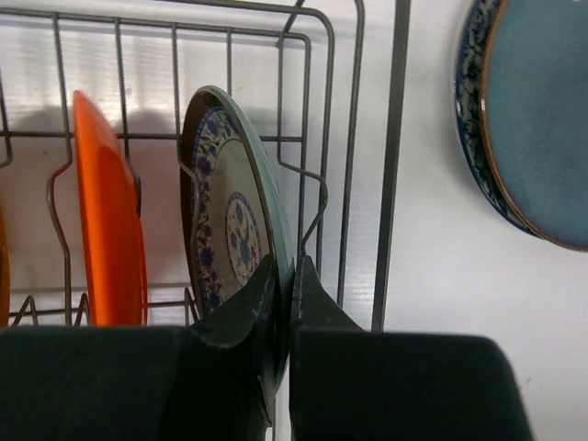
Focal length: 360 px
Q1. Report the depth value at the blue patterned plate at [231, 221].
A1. 18.6 centimetres.

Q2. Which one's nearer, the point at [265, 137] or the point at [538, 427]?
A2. The point at [265, 137].

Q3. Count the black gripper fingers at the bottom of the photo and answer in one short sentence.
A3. There are two black gripper fingers.

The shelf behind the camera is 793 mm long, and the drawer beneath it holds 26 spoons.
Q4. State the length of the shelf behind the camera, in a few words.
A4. 793 mm

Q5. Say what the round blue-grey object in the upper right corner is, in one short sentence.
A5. It is a plate.

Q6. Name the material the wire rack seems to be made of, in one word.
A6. Metal

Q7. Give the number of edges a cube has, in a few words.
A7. 12 edges

